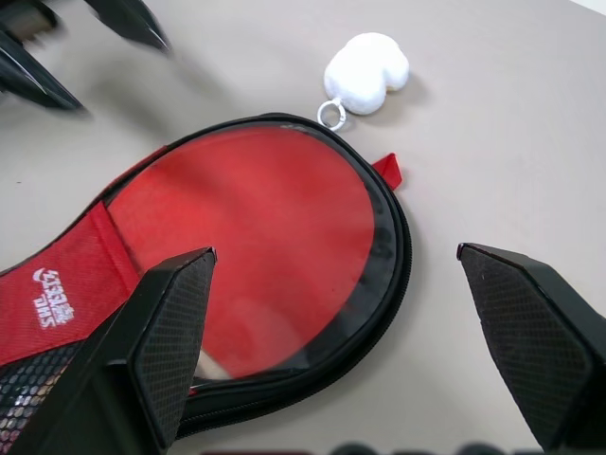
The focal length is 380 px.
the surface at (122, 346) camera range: 59 millimeters
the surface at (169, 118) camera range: 281 millimeters
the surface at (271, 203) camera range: 213 millimeters
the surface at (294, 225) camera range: 204 millimeters
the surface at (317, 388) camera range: 170 millimeters
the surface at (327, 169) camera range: 221 millimeters
